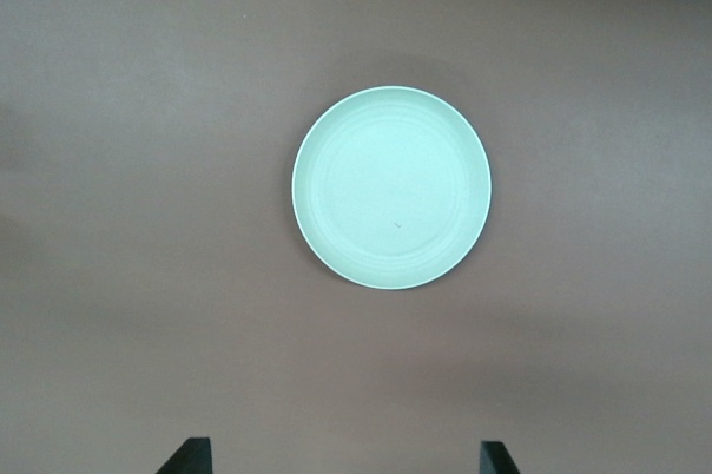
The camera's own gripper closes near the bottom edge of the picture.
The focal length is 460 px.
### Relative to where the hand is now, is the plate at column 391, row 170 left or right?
Right

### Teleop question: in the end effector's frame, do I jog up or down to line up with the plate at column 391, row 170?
Up

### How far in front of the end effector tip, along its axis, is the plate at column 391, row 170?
15.3 inches

